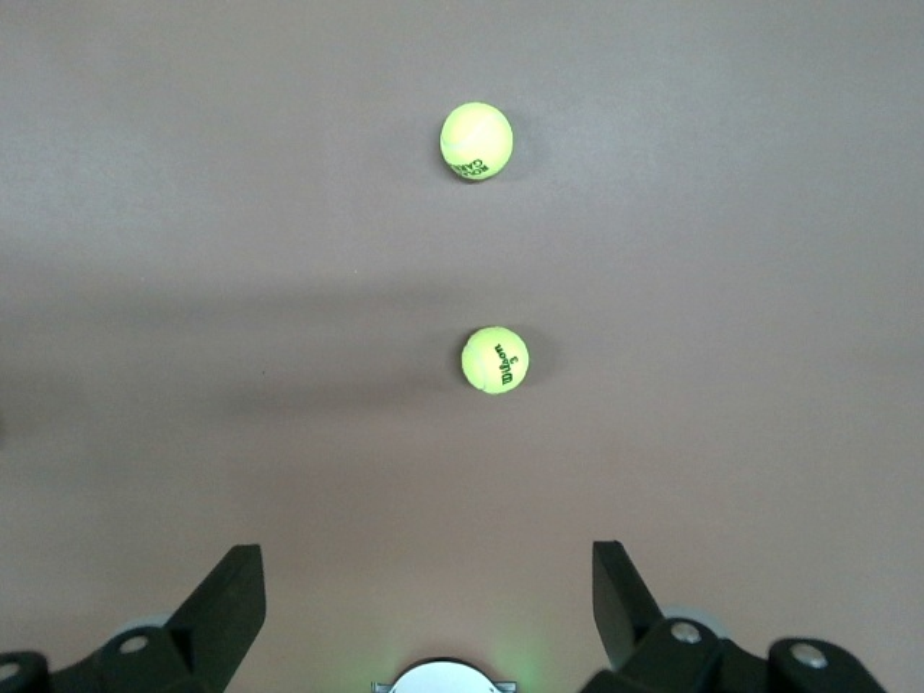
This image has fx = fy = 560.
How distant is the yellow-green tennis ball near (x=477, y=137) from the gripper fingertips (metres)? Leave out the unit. 0.419
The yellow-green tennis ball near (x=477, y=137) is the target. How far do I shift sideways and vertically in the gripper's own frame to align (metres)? right by 0.025, then up by 0.208
